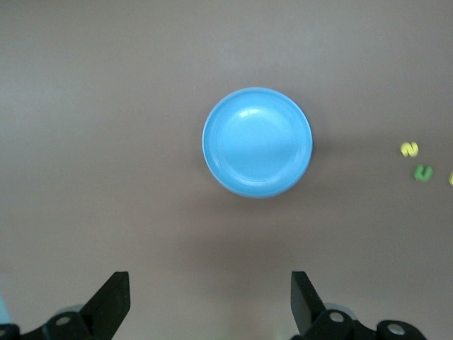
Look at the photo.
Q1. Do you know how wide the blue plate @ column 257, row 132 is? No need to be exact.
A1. It measures about 20 cm.

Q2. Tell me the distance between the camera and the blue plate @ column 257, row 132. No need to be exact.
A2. Roughly 51 cm.

